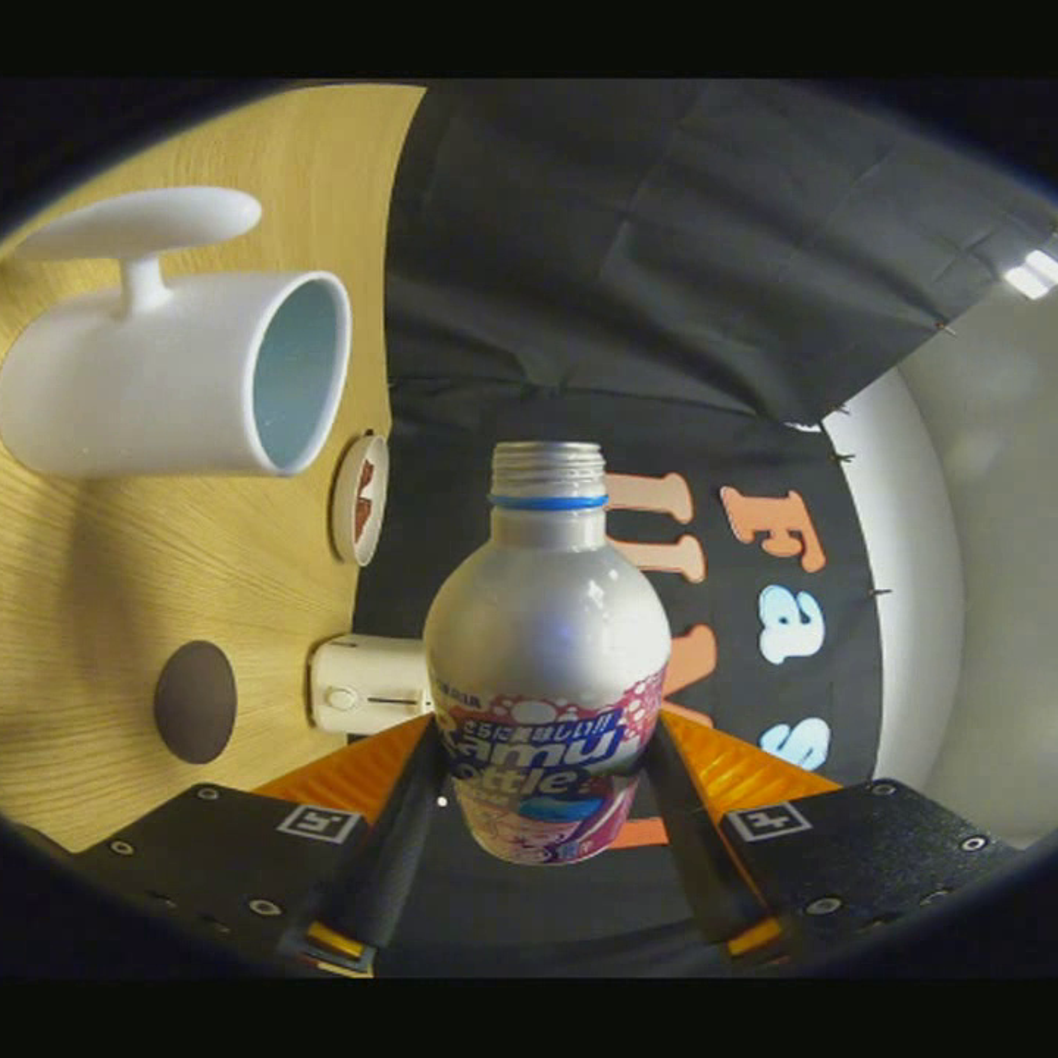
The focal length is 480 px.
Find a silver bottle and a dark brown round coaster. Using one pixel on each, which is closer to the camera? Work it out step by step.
Silver bottle: pixel (550, 626), depth ≈ 9.9 cm
Dark brown round coaster: pixel (197, 695), depth ≈ 21.1 cm
Compare the depths: 9.9 < 21.1
Closer: silver bottle
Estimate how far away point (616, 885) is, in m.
0.616
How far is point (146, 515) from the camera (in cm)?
15.6
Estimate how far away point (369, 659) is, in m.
0.461
